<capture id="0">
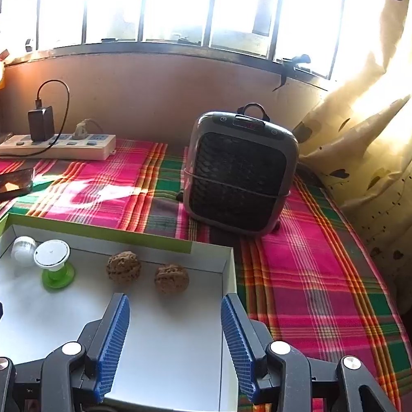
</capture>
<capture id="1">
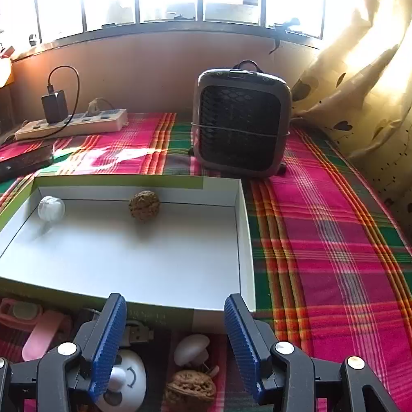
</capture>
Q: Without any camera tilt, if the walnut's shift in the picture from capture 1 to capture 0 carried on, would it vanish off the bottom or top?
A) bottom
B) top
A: A
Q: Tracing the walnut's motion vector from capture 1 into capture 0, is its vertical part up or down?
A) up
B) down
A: B
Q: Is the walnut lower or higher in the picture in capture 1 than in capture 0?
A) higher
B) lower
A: A
